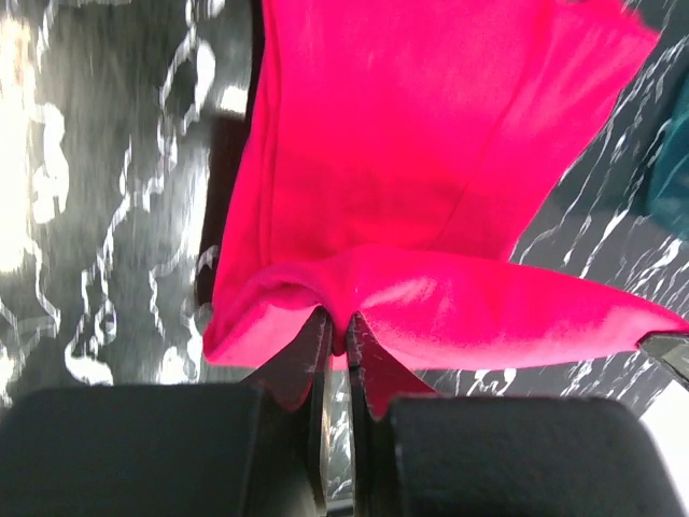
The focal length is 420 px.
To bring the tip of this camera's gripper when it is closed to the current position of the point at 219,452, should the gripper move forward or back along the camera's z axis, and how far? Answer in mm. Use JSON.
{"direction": "back", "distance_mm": 110}

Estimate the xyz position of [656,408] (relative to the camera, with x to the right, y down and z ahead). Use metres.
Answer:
(0.024, 0.012, 0.033)

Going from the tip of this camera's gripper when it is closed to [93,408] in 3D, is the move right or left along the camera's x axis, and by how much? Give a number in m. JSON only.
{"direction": "left", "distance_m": 0.018}

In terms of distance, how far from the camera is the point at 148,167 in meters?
0.211

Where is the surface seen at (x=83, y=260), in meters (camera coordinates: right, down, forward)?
(-0.140, -0.001, 0.222)

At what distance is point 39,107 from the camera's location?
18.2 cm

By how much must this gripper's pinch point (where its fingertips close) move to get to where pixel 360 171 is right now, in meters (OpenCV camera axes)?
(0.010, -0.073, 0.100)

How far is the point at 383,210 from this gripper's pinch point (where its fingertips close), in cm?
13.2

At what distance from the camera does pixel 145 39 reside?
184mm

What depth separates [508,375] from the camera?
0.449 m

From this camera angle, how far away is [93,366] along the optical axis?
257 mm

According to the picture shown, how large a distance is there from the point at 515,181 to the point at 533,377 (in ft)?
0.900

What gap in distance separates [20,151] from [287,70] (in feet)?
0.421

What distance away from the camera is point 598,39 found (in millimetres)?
263

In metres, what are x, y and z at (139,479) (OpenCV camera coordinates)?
(-0.015, 0.015, 0.029)

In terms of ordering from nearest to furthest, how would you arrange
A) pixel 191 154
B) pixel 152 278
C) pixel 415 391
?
pixel 415 391, pixel 191 154, pixel 152 278

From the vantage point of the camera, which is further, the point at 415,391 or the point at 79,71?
the point at 79,71

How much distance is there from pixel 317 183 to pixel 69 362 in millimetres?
183

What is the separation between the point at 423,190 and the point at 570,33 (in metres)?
0.130

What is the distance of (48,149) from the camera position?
0.191 metres

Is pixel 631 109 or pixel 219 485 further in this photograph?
pixel 631 109

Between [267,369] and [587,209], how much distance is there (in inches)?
14.14

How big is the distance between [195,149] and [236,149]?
2.1 centimetres

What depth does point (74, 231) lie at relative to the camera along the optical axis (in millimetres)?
213

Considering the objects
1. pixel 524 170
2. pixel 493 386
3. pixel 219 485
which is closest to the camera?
pixel 219 485

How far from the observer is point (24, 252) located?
209mm

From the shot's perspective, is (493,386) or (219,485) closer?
(219,485)
